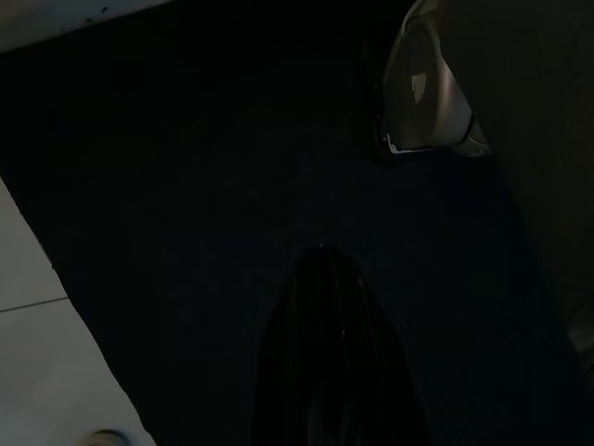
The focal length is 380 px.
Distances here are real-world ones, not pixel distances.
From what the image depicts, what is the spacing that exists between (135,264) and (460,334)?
0.56 m

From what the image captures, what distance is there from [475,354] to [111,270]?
2.101ft

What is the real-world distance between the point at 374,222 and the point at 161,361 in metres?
0.46

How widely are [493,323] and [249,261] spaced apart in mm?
425

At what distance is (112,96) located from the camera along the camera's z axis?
0.53 meters

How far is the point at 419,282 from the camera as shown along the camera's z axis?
0.61 metres

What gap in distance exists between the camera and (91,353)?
69.2 cm

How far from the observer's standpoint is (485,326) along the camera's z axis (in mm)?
644

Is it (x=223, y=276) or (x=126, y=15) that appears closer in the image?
(x=126, y=15)

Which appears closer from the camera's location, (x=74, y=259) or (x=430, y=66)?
(x=430, y=66)

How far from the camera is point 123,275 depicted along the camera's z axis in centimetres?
62.7

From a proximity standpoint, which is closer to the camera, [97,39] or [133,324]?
[97,39]

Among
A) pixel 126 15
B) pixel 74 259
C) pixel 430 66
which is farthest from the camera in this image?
pixel 74 259

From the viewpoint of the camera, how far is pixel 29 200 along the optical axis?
58.3cm

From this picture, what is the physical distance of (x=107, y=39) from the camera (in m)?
0.51

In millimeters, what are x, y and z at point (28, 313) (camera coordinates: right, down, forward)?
(-481, 161, 662)

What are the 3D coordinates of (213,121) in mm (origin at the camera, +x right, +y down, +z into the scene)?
(-125, -142, 534)

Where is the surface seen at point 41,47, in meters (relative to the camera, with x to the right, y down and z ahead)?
(-0.354, -0.237, 0.513)

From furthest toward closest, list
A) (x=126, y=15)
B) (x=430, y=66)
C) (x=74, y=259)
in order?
(x=74, y=259) → (x=126, y=15) → (x=430, y=66)

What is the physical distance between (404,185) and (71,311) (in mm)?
599

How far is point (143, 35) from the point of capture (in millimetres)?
506

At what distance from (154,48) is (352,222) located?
14.55 inches

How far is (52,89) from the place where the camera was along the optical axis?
1.734ft
